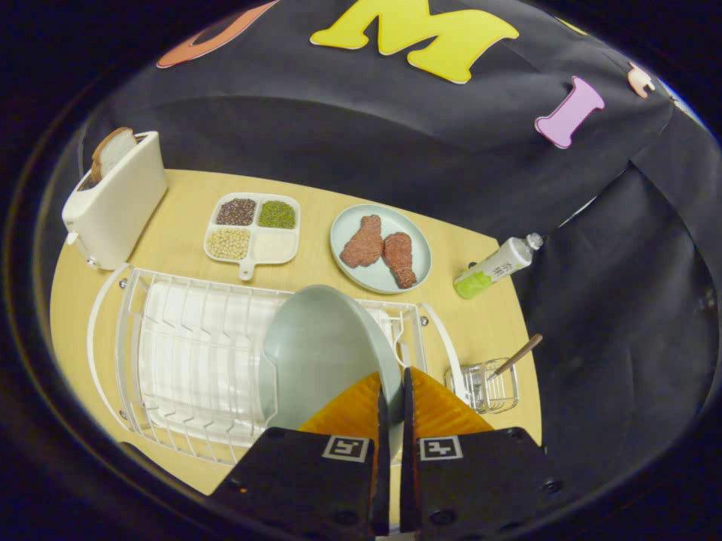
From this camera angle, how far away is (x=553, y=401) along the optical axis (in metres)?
0.615

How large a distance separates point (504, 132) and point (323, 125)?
0.436 meters

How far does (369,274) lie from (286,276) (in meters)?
0.151

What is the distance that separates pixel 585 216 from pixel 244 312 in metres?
1.100

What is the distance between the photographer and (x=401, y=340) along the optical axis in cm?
37.7

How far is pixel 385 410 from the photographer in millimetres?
92

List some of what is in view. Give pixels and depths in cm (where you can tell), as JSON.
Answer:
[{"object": "white dish rack", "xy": [188, 360]}, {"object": "small wire basket", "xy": [486, 388]}, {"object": "pale green plate", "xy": [321, 354]}, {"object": "spoon", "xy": [519, 355], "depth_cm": 28.5}, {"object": "green tube", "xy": [492, 269], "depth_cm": 39.9}]

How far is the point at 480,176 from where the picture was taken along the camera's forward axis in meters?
0.576

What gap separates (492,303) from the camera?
0.522m

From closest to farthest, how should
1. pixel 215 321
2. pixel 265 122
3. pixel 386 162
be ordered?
1. pixel 215 321
2. pixel 265 122
3. pixel 386 162

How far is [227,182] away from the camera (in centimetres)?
48.5

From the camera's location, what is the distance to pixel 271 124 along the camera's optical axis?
16.33 inches

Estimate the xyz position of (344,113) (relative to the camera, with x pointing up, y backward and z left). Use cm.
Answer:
(38.8, -41.7, 5.2)

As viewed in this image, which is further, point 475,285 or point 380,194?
point 380,194

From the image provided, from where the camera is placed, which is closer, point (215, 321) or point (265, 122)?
point (215, 321)

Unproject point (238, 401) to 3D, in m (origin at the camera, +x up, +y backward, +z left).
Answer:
(-0.194, -0.245, 0.173)

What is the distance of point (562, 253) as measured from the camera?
0.709 meters

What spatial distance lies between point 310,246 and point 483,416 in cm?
50.5
